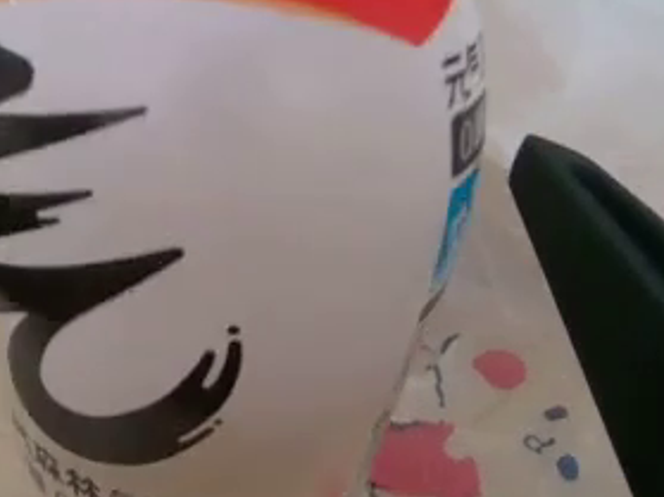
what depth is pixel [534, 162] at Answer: It's about 13.0 cm away.
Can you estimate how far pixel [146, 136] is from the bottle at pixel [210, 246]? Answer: Somewhere around 1.2 cm.
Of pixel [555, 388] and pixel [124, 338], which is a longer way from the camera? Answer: Probably pixel [555, 388].
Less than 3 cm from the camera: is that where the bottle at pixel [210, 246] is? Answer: No
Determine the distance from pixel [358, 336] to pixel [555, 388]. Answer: It's about 20.9 cm.
